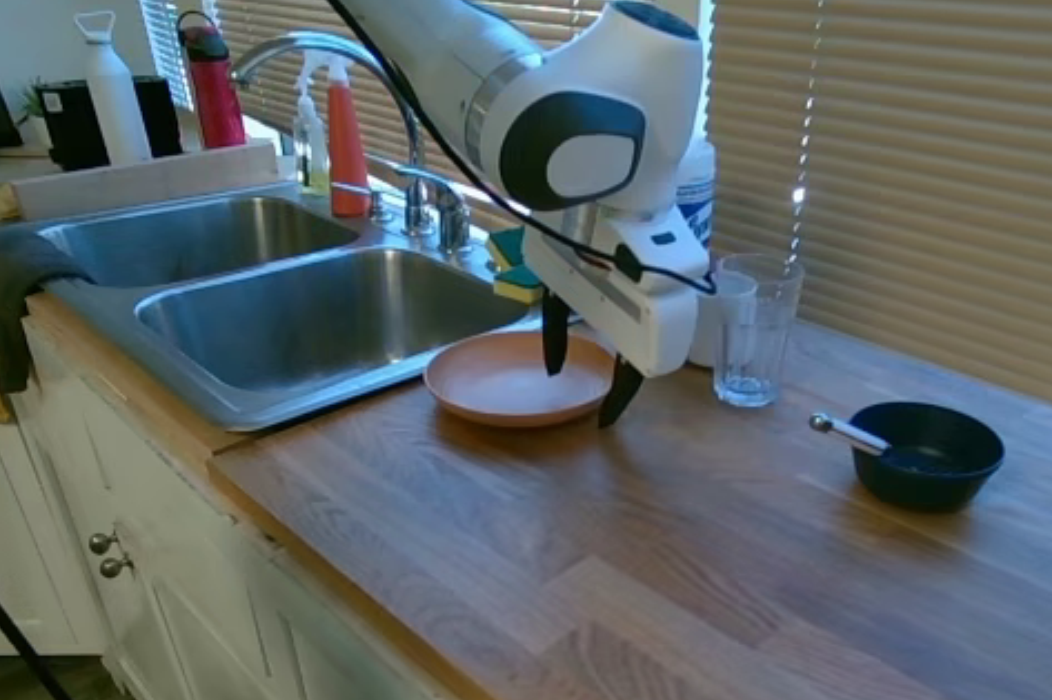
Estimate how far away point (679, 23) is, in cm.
58.3
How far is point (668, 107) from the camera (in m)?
0.606
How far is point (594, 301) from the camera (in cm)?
73.5
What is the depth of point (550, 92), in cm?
55.1
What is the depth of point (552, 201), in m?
0.586
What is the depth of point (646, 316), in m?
0.686
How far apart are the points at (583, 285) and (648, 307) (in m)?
0.093
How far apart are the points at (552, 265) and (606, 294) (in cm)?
7.5
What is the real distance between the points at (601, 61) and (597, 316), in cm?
21.8
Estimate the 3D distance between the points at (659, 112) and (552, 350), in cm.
27.2
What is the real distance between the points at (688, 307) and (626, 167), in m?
0.125
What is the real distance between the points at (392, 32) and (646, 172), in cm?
19.4
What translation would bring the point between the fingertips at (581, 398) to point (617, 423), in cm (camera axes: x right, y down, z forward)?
3.3, 2.5, -2.6
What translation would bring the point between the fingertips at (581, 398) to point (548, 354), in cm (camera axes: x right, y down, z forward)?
-3.2, -4.2, 0.2
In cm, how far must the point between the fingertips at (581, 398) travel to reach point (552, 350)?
5.3
